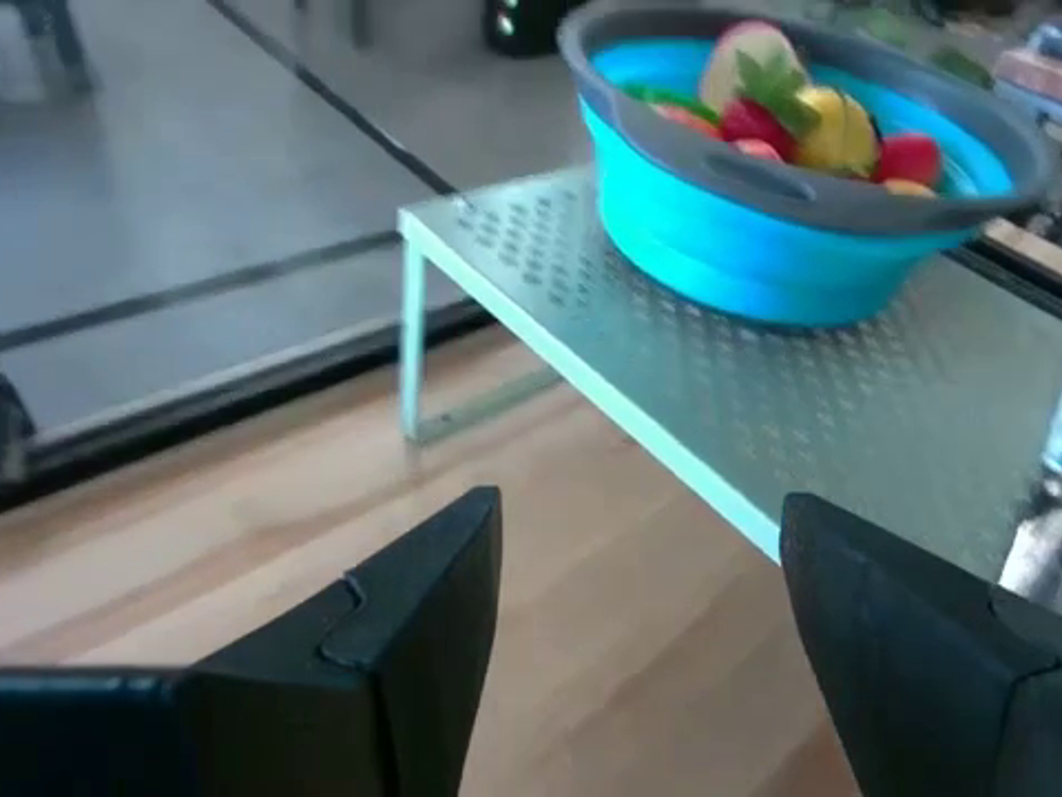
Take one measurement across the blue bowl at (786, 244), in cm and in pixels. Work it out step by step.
Real size ≈ 14.3 cm
Edges: (585, 123), (984, 223)
Apparent size = √((984 − 585)² + (223 − 123)²) = 411 px
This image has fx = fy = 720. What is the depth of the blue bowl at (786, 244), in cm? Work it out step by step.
Depth = focal length × real size / apparent size = 720 × 14.3 / 411 = 25.1 cm
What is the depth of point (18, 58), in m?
2.575
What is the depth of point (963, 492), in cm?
24.3
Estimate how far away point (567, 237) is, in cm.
32.6
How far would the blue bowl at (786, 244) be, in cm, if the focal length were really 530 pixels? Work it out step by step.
Depth = focal length × real size / apparent size = 530 × 14.3 / 411 = 18.4 cm
